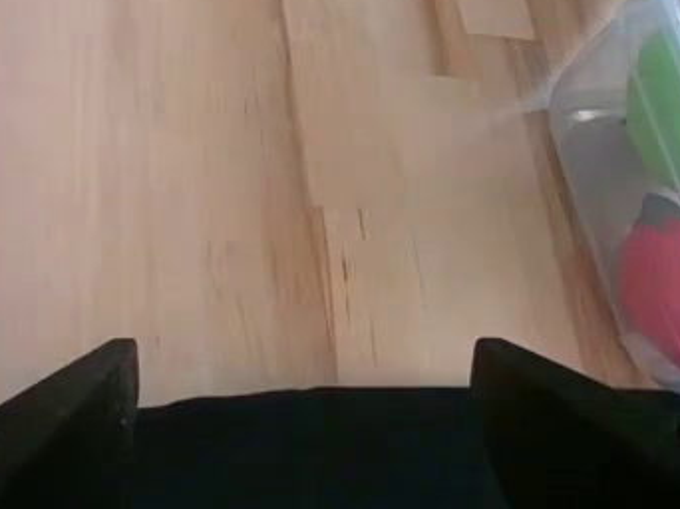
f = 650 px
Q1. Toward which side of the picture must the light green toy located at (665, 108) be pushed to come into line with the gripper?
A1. Left

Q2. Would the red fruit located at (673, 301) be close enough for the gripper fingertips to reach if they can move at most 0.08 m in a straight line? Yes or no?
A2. No

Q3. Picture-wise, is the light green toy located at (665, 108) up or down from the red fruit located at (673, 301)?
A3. Up

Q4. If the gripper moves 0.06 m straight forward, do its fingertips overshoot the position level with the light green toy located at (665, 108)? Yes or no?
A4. No

